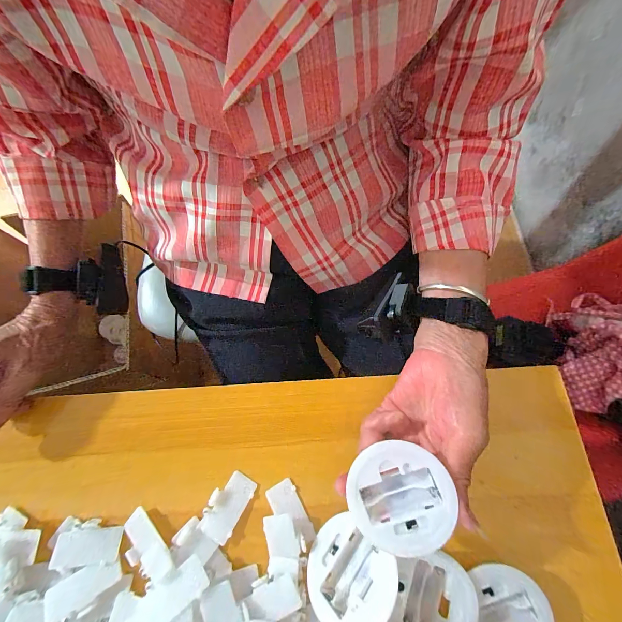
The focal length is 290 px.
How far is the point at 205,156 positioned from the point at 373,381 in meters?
0.240

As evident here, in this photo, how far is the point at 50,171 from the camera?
27.2 cm

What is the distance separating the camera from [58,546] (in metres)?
0.227

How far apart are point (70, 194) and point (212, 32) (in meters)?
0.244

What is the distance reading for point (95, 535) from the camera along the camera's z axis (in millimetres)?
232

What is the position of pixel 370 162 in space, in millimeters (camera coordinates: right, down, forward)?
(56, -142, 279)

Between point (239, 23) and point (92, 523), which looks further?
point (92, 523)

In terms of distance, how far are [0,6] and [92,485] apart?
0.320 meters

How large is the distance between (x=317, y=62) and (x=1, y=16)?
155mm

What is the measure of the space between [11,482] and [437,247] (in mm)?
427

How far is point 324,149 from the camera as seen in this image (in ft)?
0.818

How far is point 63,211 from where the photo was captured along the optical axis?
282 millimetres

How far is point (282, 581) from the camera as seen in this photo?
21.5cm

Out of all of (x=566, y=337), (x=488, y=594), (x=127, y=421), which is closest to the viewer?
(x=488, y=594)

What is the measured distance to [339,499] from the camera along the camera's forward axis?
0.236 meters

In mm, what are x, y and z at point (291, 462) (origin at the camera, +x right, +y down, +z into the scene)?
(-17, 130, 252)

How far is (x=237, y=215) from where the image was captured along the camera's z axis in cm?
25.5

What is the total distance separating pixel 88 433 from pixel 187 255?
0.606 feet

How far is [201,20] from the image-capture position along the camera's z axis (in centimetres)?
12.7

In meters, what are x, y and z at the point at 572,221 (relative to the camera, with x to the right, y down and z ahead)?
(0.636, -0.217, 0.713)

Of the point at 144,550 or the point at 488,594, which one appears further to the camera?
the point at 144,550

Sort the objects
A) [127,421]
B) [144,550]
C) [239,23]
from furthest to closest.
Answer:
[127,421] → [144,550] → [239,23]

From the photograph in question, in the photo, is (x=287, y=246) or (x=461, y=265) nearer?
(x=461, y=265)
